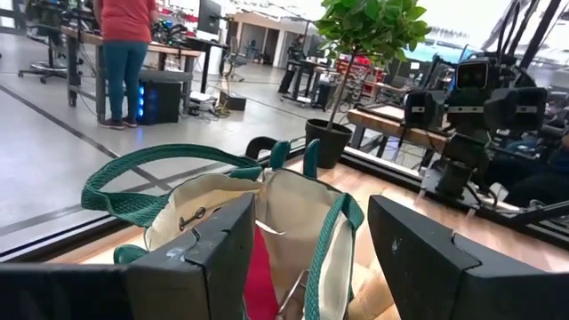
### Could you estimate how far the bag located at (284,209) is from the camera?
Maybe 27.6 centimeters.

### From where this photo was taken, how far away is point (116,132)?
It's roughly 294.8 centimeters from the lens.

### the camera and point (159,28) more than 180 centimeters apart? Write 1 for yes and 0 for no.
1

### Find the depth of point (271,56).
Around 584.8 centimeters.

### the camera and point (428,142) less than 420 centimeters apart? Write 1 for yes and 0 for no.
1

